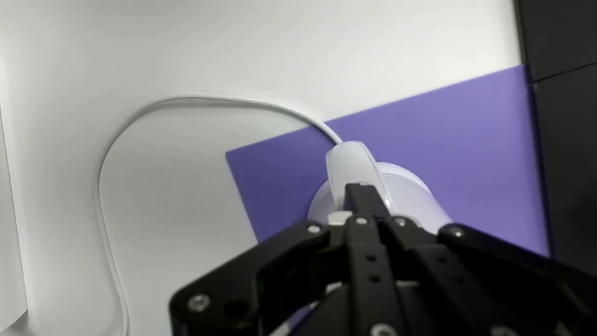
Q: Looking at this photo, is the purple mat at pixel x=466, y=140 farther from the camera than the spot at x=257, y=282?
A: yes
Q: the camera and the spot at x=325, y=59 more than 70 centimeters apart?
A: no
